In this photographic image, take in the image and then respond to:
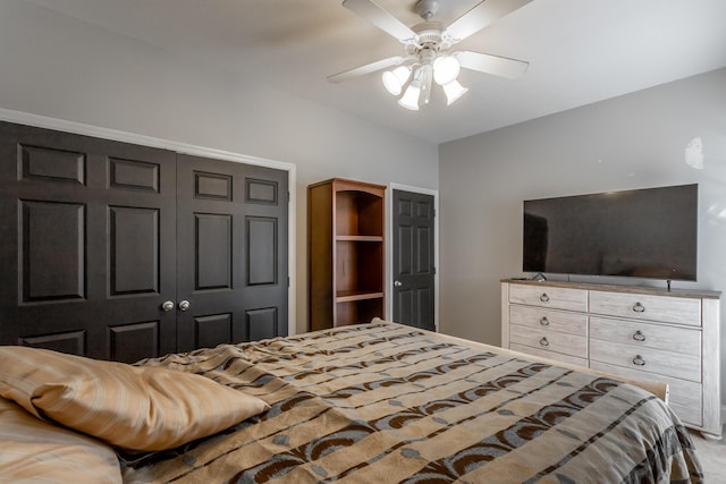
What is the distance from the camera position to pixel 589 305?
2.81 meters

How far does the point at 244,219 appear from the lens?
109 inches

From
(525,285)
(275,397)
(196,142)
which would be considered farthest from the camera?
(525,285)

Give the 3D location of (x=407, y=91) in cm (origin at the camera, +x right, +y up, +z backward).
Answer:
(28, 94, -216)

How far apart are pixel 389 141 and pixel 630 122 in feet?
7.29

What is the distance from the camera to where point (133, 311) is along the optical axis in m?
2.23

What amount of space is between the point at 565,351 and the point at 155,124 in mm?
3627

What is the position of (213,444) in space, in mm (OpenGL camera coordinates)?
(-392, -533, -910)

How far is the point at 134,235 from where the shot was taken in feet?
7.36

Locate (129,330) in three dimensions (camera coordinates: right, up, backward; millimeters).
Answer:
(-1489, -565, -2211)

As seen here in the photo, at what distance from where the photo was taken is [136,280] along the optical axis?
2246 millimetres

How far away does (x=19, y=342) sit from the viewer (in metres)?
1.87

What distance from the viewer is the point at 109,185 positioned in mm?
2156

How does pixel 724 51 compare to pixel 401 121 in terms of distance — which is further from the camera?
pixel 401 121

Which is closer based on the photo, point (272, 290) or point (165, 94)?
point (165, 94)

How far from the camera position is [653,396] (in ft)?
4.22

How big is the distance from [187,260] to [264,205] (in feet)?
2.42

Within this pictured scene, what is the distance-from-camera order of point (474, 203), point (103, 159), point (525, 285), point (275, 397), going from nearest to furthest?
point (275, 397) < point (103, 159) < point (525, 285) < point (474, 203)

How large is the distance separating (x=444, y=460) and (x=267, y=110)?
285 cm

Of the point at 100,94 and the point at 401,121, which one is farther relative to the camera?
the point at 401,121

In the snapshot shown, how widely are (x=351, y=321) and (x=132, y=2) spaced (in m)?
2.90

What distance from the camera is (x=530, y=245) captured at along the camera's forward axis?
11.2 ft

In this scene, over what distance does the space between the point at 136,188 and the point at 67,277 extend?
0.65m
